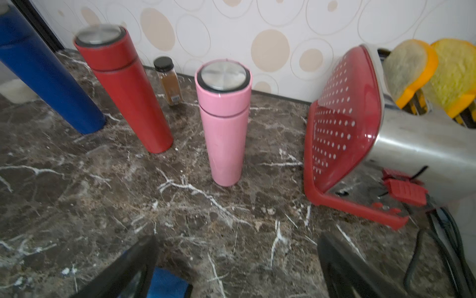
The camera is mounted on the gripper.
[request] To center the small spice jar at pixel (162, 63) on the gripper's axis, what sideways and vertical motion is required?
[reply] Left: 0.176 meters, up: 0.079 meters.
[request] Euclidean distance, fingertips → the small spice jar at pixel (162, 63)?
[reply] 0.408 meters.
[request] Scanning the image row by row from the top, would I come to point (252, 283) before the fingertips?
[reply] No.
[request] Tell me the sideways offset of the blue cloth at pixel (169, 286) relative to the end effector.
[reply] Left: 0.094 meters.
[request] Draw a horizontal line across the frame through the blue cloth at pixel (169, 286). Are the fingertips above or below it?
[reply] Above.
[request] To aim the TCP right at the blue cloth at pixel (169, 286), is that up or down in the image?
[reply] Down.
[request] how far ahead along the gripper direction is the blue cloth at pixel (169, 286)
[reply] 0.061 meters.
